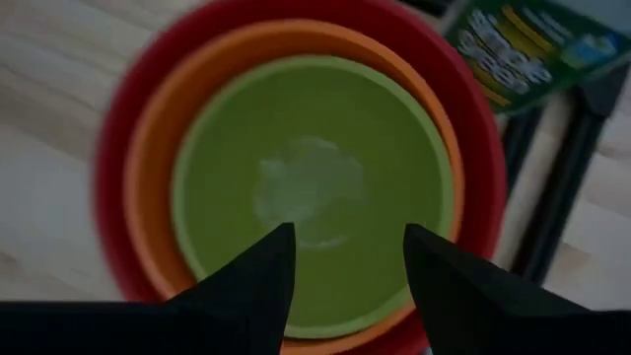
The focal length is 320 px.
1. What's the 3D distance the lime green bowl at (x=311, y=187) to the orange bowl at (x=162, y=148), in inches? Digits only.
4.6
2. Can you tell how far the spot at (x=24, y=124) is from the camera, in inches? Digits only.
12.1
3. At what distance from the camera does the lime green bowl at (x=311, y=187) appear, in inches? Digits only.
10.6
4. Estimate, in the real 3D scene, the distance from the spot at (x=24, y=124) to the spot at (x=254, y=252). Give it in inches. Digits only.
14.2
5. Give an estimate of the distance between the spot at (x=312, y=120) and the spot at (x=269, y=177). Give it in inches. Digits only.
2.3
6. Pick the nearer of the spot at (x=111, y=279) and the spot at (x=370, y=104).
spot at (x=370, y=104)
7. Please compute the straight-line distance between the spot at (x=364, y=142) and the spot at (x=111, y=279). Give it in inches. Digits only.
10.5
8. Which of these is closer to the viewer: the orange bowl at (x=162, y=148) or the spot at (x=269, y=177)?
orange bowl at (x=162, y=148)
